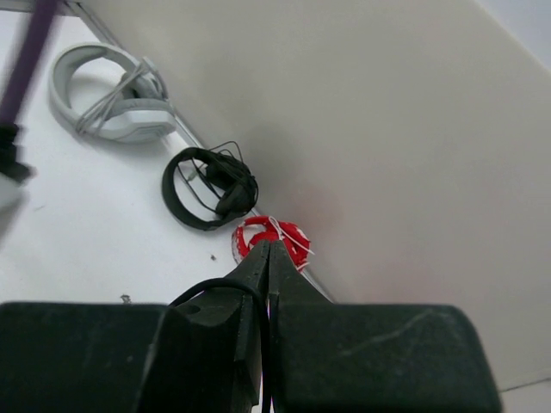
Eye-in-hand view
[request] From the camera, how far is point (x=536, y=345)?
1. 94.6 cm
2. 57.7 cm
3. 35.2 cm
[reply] 2. 57.7 cm
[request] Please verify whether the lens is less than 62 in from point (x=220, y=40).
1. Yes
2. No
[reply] 1. Yes
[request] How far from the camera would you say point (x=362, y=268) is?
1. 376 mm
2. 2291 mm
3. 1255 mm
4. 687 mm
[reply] 4. 687 mm
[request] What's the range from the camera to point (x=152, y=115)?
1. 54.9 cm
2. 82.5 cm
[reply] 1. 54.9 cm
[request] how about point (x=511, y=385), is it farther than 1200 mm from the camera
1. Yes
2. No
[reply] 2. No
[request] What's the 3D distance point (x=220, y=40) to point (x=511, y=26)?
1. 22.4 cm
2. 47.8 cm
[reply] 2. 47.8 cm
